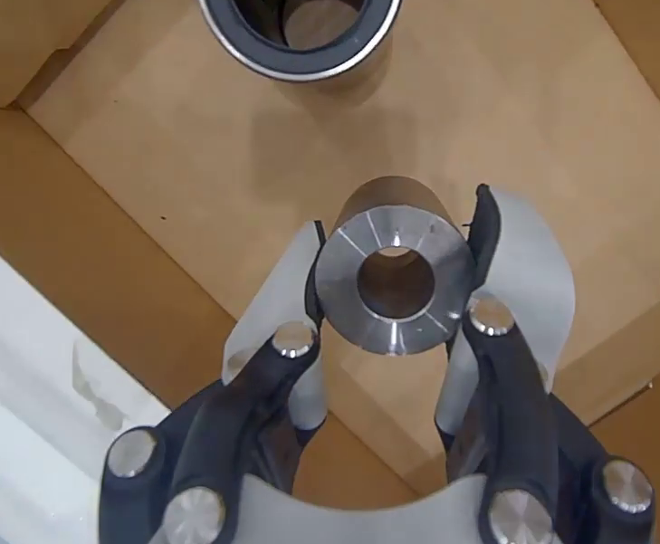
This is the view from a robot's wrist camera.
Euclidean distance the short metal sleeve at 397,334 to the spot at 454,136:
9.9 cm
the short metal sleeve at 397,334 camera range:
10.9 cm
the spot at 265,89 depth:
17.2 cm
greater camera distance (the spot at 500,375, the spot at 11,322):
the spot at 11,322
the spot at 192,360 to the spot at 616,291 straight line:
18.4 cm
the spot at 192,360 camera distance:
17.0 cm
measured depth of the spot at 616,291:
18.6 cm
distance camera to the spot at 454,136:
17.0 cm
